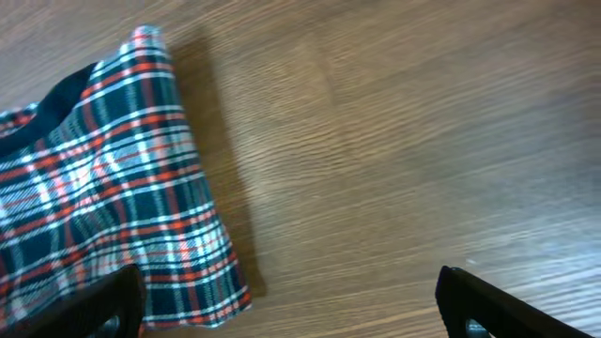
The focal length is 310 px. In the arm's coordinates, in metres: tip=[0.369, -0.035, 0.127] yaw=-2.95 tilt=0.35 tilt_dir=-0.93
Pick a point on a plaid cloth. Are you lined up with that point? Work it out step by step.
Plaid cloth: at (107, 206)
Where the gripper would land: (327, 193)
Offset right in the image ~ -0.163 m
Offset up in the image ~ -0.009 m
Image right, in the arm's axes = (cos(yaw), sin(yaw)) = (cos(-2.95), sin(-2.95)) = (-0.982, -0.190)
Image up, in the arm's axes = (-sin(yaw), cos(yaw)) = (0.190, -0.982)
Move = offset right * image right + offset up * image up = -0.163 * (-0.982, -0.190) + (-0.009) * (0.190, -0.982) = (0.158, 0.040) m
New position = tip + move = (0.369, -0.035) + (0.158, 0.040) = (0.527, 0.005) m
Distance to move = sqrt(0.158**2 + 0.040**2) = 0.163 m
Lined up (within 0.02 m)? 0.163 >= 0.02, so no
